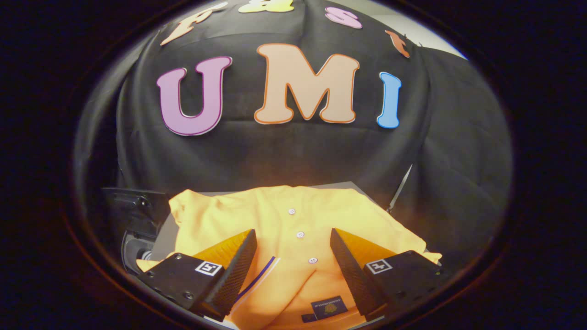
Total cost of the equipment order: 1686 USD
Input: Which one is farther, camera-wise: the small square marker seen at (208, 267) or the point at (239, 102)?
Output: the point at (239, 102)
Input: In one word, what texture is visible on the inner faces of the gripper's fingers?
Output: Ribbed
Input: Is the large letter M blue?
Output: No, it is tan-orange.
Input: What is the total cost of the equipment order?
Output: The total cost of the equipment order is 1686 USD.
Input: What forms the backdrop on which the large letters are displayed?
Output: A black cloth
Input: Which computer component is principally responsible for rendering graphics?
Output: The graphics processing unit (GPU)
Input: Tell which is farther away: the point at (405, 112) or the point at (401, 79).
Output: the point at (405, 112)
